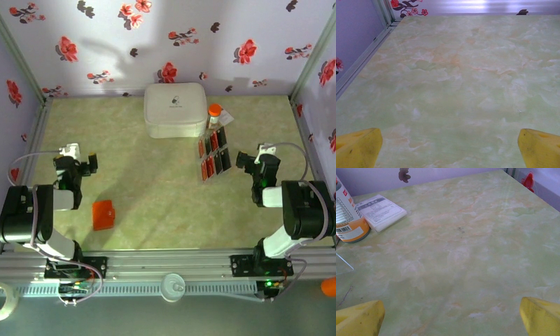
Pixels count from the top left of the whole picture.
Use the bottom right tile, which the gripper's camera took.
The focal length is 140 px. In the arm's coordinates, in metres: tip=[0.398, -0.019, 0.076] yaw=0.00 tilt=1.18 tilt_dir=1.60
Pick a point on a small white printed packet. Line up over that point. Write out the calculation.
Small white printed packet: pixel (379, 211)
Where the gripper would land: (456, 329)
Offset right in the picture ≈ -0.138 m
Offset up in the picture ≈ 0.202 m
Picture right, in the arm's axes = (cos(yaw), sin(yaw)) = (cos(0.00), sin(0.00)) = (1.000, 0.000)
Picture up, in the arm's axes = (-sin(yaw), cos(yaw)) = (0.000, 1.000)
Move = offset right · picture right + offset up · picture up = -0.138 · (1.000, 0.000) + 0.202 · (0.000, 1.000) = (-0.138, 0.202) m
Target = tip + move = (0.398, -0.019) + (-0.138, 0.202) = (0.260, 0.183) m
Length of the move = √((-0.138)² + 0.202²) = 0.245 m
Lined up before the move (within 0.02 m)? 0.245 ≥ 0.02, so no
